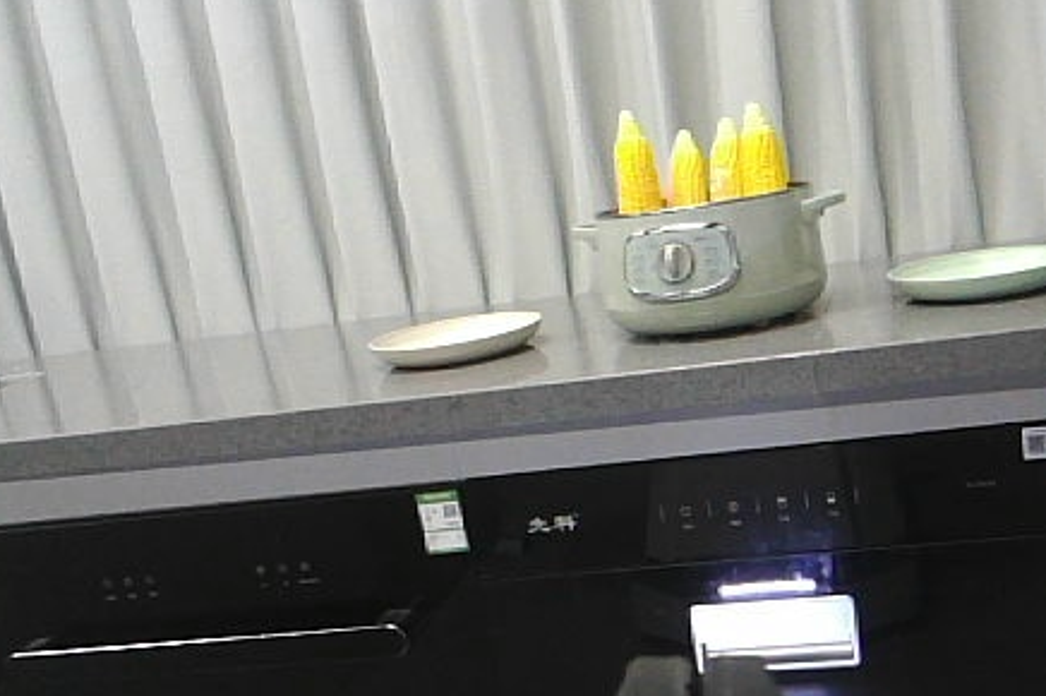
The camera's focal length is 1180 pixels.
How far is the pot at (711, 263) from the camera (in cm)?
125.3
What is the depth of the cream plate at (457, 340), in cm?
128.1
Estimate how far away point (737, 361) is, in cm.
110.1
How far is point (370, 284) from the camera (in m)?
1.816
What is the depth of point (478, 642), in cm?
123.4
